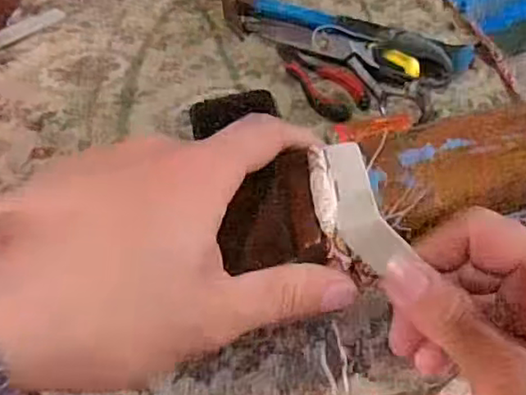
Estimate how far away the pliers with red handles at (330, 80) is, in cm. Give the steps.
Edge pixels: (288, 47), (340, 123)
Real span ≈ 9.2 cm
Span in pixels = sqrt((340 - 288)^2 + (123 - 47)^2) = 92 px
Focal length ≈ 620 px
Distance = focal length * real span / span in pixels = 620 * 9.2 / 92 = 62.0 cm
